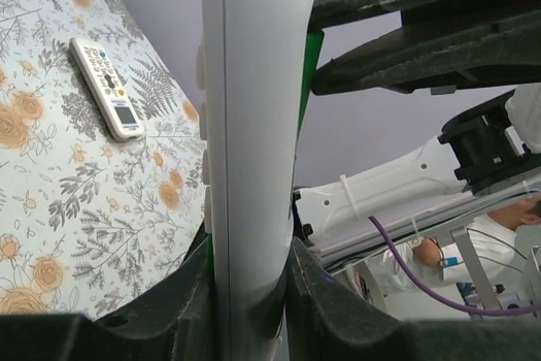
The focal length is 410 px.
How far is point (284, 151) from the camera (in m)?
0.082
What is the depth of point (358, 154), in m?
0.787
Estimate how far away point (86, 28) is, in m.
0.536
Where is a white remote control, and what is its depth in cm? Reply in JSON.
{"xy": [102, 77], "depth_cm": 48.3}
